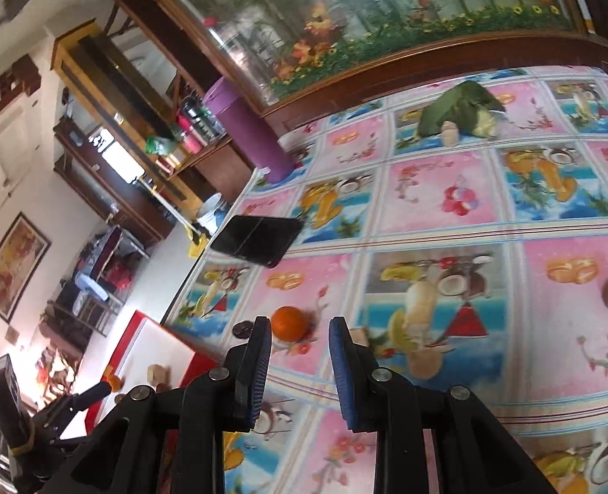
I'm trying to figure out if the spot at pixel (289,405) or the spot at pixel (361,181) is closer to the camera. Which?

The spot at pixel (289,405)

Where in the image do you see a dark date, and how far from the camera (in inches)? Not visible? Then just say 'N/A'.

(242,328), 10.4 inches

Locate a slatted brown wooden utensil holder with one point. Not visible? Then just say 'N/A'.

N/A

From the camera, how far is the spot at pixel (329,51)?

39.2 inches

